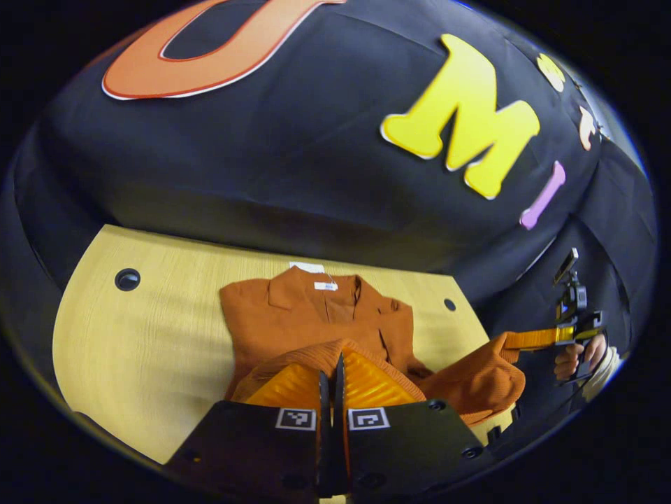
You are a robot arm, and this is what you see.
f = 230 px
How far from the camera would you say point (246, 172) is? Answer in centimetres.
Around 28.3 centimetres.
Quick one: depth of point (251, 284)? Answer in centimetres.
About 36.3 centimetres from the camera.
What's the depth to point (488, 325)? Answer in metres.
0.630 metres.
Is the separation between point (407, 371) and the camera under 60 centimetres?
Yes
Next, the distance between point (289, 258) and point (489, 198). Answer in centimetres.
About 47.8 centimetres, straight-line.
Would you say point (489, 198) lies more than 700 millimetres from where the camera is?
No
